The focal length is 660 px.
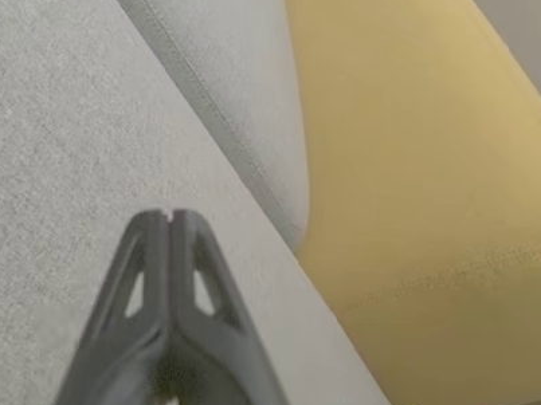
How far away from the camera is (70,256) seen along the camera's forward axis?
0.245m

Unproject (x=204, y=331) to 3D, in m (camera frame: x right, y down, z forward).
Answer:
(-0.008, 0.015, 0.078)

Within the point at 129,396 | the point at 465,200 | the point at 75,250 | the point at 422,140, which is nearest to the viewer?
the point at 129,396

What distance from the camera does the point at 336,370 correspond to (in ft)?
1.704

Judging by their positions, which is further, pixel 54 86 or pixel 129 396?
pixel 54 86

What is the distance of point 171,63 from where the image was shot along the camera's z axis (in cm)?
63.7

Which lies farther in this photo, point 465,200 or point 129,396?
point 465,200

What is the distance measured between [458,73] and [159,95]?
0.731 m

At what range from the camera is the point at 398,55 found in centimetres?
112.9

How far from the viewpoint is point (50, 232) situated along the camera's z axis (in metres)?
0.239

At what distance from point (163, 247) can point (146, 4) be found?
0.551 metres

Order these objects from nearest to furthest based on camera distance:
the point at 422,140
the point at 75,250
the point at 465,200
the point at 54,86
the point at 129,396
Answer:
the point at 129,396 → the point at 75,250 → the point at 54,86 → the point at 465,200 → the point at 422,140

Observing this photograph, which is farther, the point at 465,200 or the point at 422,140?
the point at 422,140

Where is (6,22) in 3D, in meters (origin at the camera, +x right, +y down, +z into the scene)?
(-0.112, -0.077, 0.264)

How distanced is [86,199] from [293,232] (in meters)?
0.564

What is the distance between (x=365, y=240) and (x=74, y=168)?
0.623 metres

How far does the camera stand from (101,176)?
0.288m

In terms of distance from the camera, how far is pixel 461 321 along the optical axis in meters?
0.822

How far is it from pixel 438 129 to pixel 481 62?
7.28 inches

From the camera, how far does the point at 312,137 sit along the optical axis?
1063 mm

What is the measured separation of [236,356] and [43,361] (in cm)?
15.9

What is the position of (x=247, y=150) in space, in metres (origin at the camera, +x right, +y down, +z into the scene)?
(-0.026, -0.057, 0.720)

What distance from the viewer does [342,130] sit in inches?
40.97
